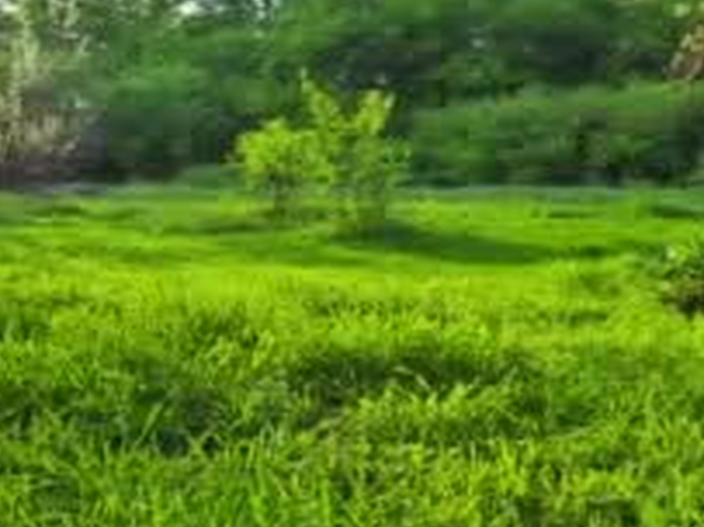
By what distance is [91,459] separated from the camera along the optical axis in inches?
134

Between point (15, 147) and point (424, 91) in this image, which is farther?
point (424, 91)

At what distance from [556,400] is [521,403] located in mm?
130

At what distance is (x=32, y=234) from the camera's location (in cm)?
1485

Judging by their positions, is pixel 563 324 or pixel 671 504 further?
pixel 563 324

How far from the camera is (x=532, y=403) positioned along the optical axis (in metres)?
4.68

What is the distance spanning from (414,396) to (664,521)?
161 centimetres

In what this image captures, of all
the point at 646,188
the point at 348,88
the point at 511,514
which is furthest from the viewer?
the point at 348,88

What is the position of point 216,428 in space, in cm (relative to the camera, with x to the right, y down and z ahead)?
(-46, 55, 418)

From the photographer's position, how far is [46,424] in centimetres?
402

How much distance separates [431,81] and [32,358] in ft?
158

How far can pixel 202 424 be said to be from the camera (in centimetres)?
426

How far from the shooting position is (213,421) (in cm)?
425

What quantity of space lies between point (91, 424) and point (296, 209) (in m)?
13.8

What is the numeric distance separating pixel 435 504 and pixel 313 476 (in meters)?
0.34

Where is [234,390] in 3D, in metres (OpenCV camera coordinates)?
(-0.44, 0.47, 4.62)

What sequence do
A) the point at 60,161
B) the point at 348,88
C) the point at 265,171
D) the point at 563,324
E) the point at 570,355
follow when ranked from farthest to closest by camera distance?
1. the point at 348,88
2. the point at 60,161
3. the point at 265,171
4. the point at 563,324
5. the point at 570,355

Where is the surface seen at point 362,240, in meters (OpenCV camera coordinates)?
(0.09, -0.25, 14.55)

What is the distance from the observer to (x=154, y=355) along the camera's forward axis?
205 inches

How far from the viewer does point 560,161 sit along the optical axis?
3956 cm

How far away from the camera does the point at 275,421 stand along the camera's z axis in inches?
169

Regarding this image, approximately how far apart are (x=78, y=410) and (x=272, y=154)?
13294 mm

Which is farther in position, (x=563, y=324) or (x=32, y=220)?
(x=32, y=220)
